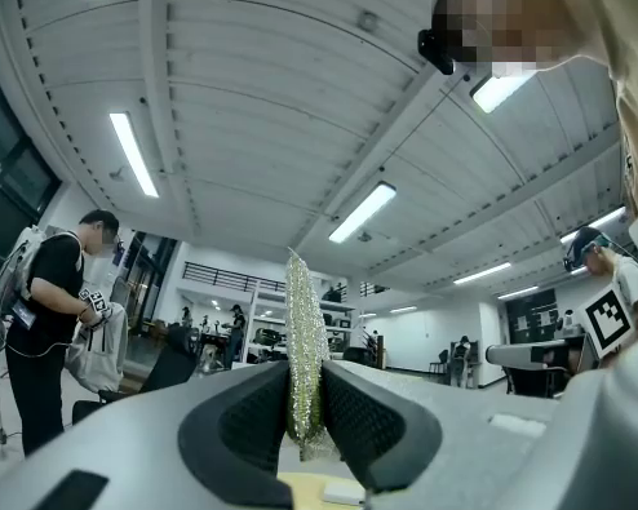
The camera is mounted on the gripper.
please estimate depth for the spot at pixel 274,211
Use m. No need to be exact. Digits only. 2.8
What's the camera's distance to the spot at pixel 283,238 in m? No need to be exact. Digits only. 3.6
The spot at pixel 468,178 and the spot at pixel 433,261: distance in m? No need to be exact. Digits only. 2.3
